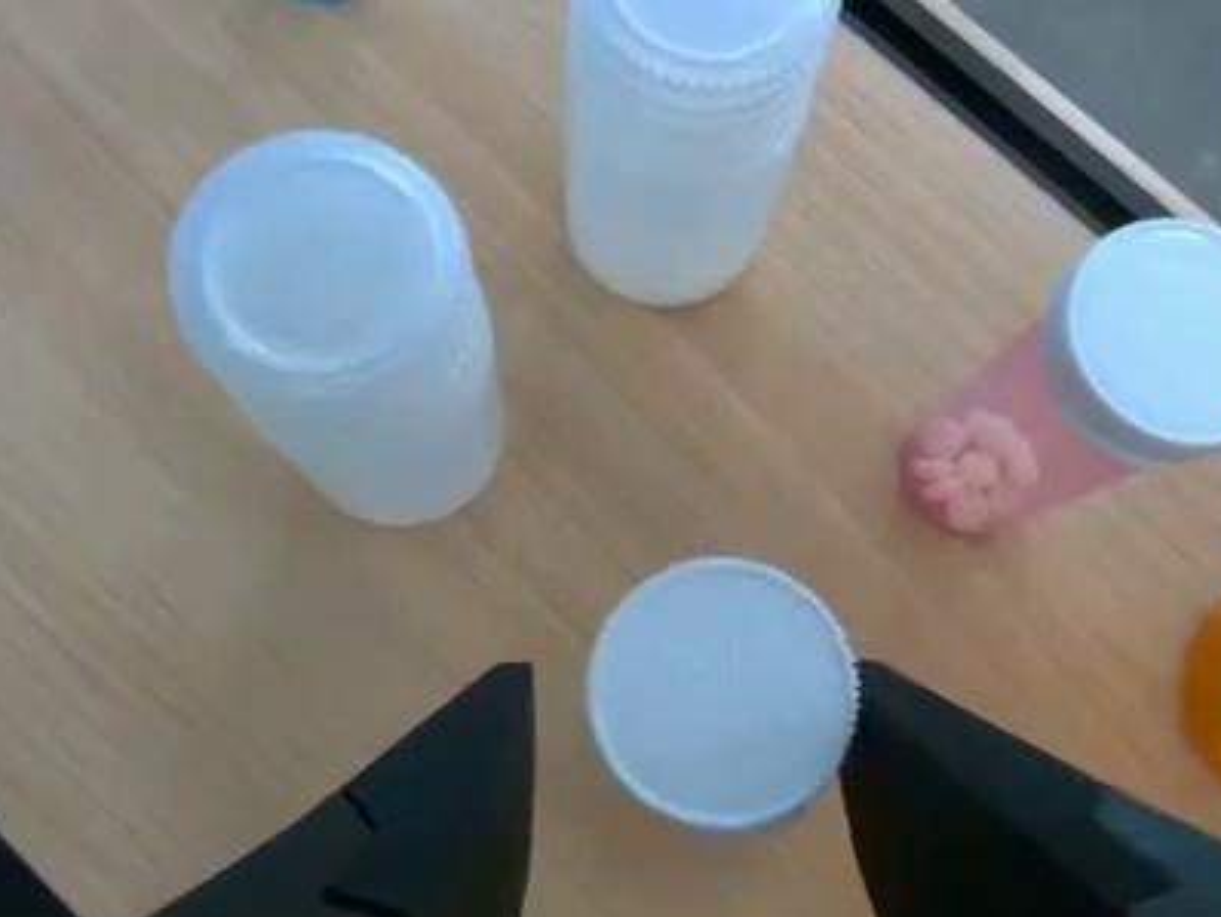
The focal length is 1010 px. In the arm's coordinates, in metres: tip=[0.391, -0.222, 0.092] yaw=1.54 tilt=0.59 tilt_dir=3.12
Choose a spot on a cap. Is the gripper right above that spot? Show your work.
Cap: at (719, 676)
Where the gripper would land: (710, 724)
Error right in the picture ≈ -0.001 m
Error up in the picture ≈ 0.003 m
Picture right, in the arm's axes = (cos(yaw), sin(yaw)) = (cos(1.54), sin(1.54)) = (0.031, 1.000)
Picture up, in the arm's axes = (-sin(yaw), cos(yaw)) = (-1.000, 0.031)
Move = error right × picture right + error up × picture up = -0.001 × (0.031, 1.000) + 0.003 × (-1.000, 0.031) = (-0.003, -0.001) m
New position = tip + move = (0.391, -0.222) + (-0.003, -0.001) = (0.388, -0.223) m
Length of the move = √((-0.003)² + (-0.001)²) = 0.003 m
Lined up (within 0.02 m)? 0.003 < 0.02, so yes
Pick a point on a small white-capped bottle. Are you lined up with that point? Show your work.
Small white-capped bottle: at (329, 308)
Where the gripper would land: (710, 724)
Error right in the picture ≈ -0.043 m
Error up in the picture ≈ 0.046 m
Picture right, in the arm's axes = (cos(yaw), sin(yaw)) = (cos(1.54), sin(1.54)) = (0.031, 1.000)
Picture up, in the arm's axes = (-sin(yaw), cos(yaw)) = (-1.000, 0.031)
Move = error right × picture right + error up × picture up = -0.043 × (0.031, 1.000) + 0.046 × (-1.000, 0.031) = (-0.047, -0.042) m
New position = tip + move = (0.391, -0.222) + (-0.047, -0.042) = (0.344, -0.264) m
Length of the move = √((-0.047)² + (-0.042)²) = 0.063 m
Lined up (within 0.02 m)? 0.063 ≥ 0.02, so no
